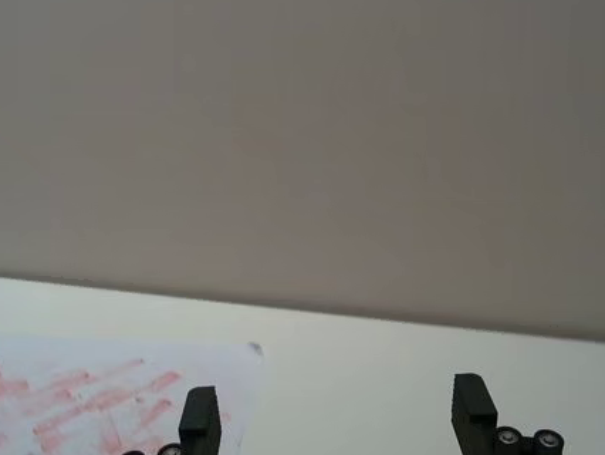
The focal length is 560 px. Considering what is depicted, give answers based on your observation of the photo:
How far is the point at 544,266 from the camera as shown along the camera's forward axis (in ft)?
1.23

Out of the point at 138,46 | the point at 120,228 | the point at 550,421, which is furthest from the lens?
the point at 120,228

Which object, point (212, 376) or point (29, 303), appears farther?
point (29, 303)

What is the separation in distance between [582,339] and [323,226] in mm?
205

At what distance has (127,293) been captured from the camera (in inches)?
18.69

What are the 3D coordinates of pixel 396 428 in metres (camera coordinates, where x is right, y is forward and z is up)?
(0.060, 0.345, -0.127)

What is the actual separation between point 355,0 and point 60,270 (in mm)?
346

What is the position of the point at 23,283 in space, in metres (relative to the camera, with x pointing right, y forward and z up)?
(-0.240, 0.486, -0.049)

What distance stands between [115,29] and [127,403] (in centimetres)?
25.0

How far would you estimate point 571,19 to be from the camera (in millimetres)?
303

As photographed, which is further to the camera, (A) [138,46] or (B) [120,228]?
(B) [120,228]

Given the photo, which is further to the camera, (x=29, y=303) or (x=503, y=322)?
(x=29, y=303)

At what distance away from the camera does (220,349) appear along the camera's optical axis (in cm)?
41.5

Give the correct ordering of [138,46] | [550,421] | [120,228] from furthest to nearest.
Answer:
1. [120,228]
2. [138,46]
3. [550,421]

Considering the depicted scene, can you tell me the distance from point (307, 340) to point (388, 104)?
0.592 ft

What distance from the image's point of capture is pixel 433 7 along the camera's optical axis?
1.053ft

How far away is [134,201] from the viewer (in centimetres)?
44.7

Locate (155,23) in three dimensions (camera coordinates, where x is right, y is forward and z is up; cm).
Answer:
(-9.5, 37.3, 13.3)

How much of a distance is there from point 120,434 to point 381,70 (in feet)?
0.92

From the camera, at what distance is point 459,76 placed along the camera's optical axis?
0.33 metres

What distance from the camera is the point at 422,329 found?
16.49 inches

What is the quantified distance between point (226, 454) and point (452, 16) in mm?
291

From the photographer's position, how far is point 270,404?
1.205 feet
